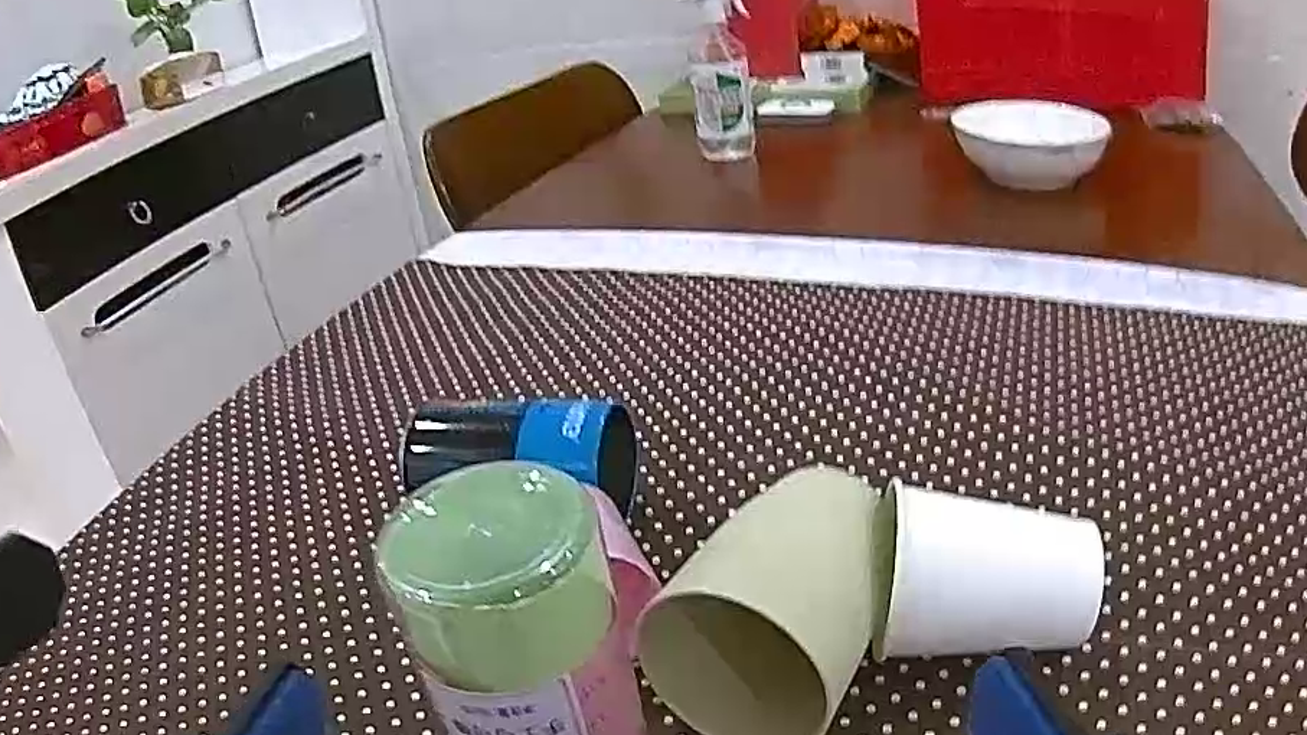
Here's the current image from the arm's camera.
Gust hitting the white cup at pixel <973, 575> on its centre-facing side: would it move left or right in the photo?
right
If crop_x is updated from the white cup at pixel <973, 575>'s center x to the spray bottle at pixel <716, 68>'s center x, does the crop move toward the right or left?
left
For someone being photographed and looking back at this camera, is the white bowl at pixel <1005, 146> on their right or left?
left
